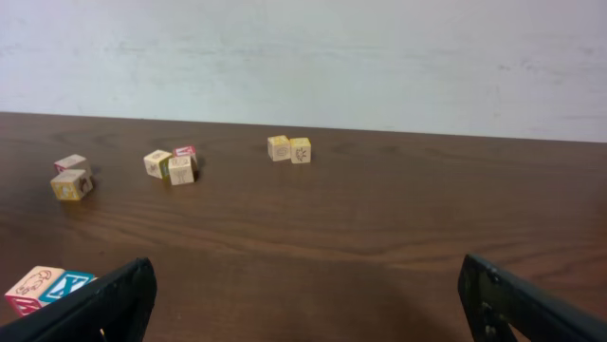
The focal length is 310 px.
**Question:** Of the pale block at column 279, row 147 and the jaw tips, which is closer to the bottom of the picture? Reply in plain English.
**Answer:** The jaw tips are nearer the bottom of the picture than the pale block at column 279, row 147.

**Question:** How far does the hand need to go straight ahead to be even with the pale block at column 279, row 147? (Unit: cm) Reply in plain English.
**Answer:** In the pointing direction, the distance still to close between the jaws and the pale block at column 279, row 147 is 38.2 centimetres.

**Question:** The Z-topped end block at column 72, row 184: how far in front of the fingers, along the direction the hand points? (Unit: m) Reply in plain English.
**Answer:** The remaining forward travel before the fingers are even with the Z-topped end block at column 72, row 184 is 0.272 metres.

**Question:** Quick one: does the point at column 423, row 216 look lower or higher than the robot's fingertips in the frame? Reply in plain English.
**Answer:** The point at column 423, row 216 is higher in the frame.

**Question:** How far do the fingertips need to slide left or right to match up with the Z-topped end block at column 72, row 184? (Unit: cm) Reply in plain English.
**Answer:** Lining my fingers up with the Z-topped end block at column 72, row 184 takes a sideways move of 29.3 centimetres left.

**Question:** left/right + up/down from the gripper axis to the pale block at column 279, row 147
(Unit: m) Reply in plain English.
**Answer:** The sideways and vertical offset from the gripper's axis to the pale block at column 279, row 147 is 0.036 metres left and 0.098 metres down.

